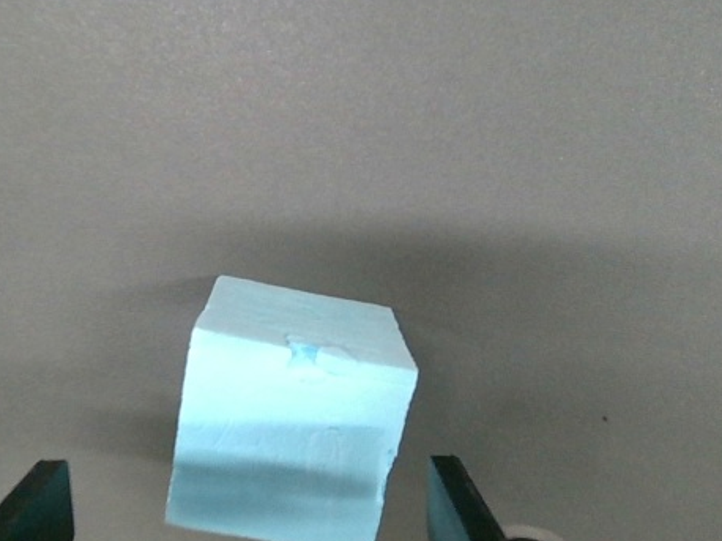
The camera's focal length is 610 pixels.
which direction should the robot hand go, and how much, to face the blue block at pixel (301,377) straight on Right 1.3 cm, up 3.7 cm
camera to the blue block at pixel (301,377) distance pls 14.7 cm
